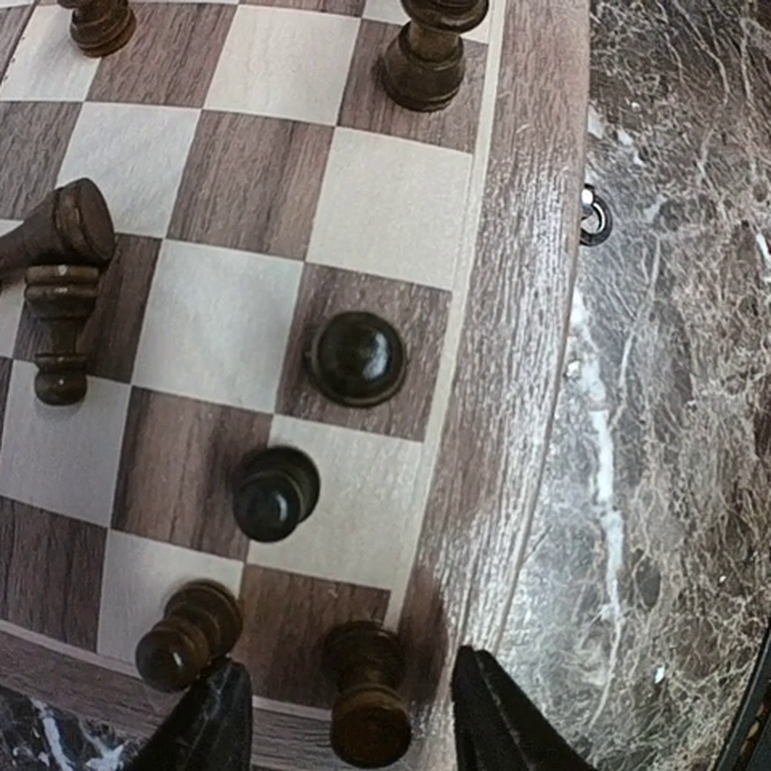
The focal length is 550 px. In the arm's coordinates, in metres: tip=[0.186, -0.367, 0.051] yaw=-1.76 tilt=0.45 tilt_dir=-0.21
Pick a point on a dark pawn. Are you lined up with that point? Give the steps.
Dark pawn: at (198, 630)
Going straight down, the gripper lands at: (352, 680)
Error right in the image: about -0.028 m
Error up in the image: about 0.011 m
Image right, in the arm's axes = (cos(yaw), sin(yaw)) = (cos(-1.76), sin(-1.76)) = (-0.188, -0.982)
Image up, in the arm's axes = (-sin(yaw), cos(yaw)) = (0.982, -0.188)
Move = error right * image right + error up * image up = -0.028 * (-0.188, -0.982) + 0.011 * (0.982, -0.188) = (0.016, 0.025) m
New position = tip + move = (0.186, -0.367) + (0.016, 0.025) = (0.202, -0.342) m
Distance to move = sqrt(0.016^2 + 0.025^2) = 0.030 m
Lined up (within 0.02 m)? 0.030 >= 0.02, so no
